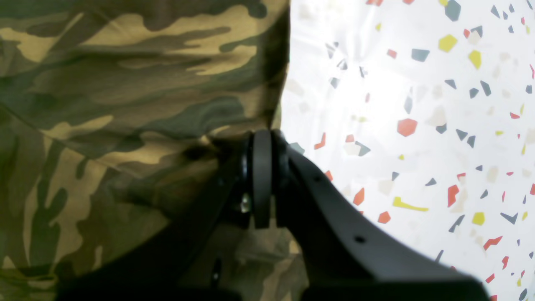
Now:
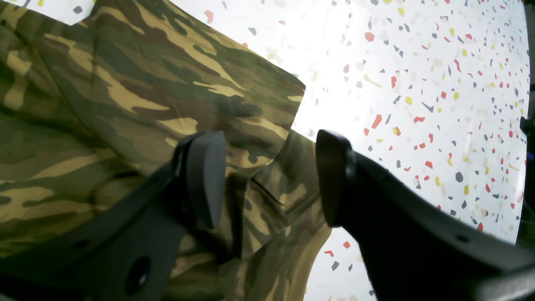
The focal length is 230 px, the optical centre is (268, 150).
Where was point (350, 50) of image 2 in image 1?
[369, 161]
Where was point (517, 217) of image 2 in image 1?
out of view
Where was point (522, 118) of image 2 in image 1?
out of view
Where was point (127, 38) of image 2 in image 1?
out of view
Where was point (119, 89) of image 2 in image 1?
out of view
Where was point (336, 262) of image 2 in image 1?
out of view
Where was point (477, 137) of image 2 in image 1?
out of view
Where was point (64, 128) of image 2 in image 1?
out of view
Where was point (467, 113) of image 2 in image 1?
out of view
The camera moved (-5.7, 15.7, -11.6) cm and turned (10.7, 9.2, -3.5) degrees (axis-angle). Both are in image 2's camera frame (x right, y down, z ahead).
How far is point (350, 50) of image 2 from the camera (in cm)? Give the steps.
Match in image 1: (369, 161)
Lens distortion: small
Without the rotation = (369, 161) rotated by (-10.7, -9.2, 3.5) degrees = (328, 208)
Parallax in y = 208 - 50 = 158 px
Pixels from centre = 208 - 150 = 58 px
Depth = (focal length × move down - pixels from centre × move ahead) / parallax = (230 × 15.7 - 58 × (-11.6)) / 158 = (3611 - (-672.8)) / 158 = 4283.8 / 158 = 27.1 cm
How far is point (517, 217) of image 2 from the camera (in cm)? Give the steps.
Match in image 1: out of view, so can't triangulate
Depth ≈ 36.2 cm
